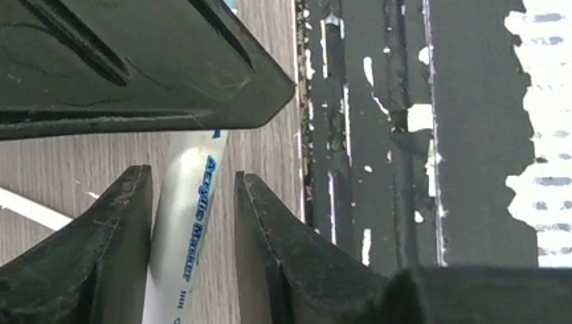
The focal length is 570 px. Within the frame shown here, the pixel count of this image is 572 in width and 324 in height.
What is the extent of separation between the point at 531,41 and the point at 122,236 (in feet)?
0.80

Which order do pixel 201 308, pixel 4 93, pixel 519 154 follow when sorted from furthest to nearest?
pixel 201 308 > pixel 519 154 > pixel 4 93

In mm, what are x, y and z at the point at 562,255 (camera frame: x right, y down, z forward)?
(125, 42, 289)

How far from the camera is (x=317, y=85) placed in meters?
0.29

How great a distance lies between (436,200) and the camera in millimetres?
294

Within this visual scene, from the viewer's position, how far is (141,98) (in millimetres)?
106

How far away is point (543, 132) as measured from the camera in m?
0.29

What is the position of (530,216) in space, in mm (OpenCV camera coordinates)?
(112, 24, 289)

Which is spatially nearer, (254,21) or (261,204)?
(261,204)

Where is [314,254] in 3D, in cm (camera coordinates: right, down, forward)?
(0.4, 1.4, 9.0)

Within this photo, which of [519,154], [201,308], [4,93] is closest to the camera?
[4,93]

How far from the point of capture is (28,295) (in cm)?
6.6

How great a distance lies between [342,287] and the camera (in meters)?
0.08

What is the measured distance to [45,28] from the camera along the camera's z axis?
3.71 inches

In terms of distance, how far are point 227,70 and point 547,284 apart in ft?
0.27

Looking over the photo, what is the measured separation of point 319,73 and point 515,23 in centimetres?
9.4

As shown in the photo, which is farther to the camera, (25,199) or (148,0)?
(25,199)

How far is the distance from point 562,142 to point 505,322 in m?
0.28

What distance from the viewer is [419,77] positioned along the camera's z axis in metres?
0.29

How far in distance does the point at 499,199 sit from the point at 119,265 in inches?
9.40

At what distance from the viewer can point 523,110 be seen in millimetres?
286

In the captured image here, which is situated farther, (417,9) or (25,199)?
(25,199)

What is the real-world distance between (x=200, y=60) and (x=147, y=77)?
0.036 ft
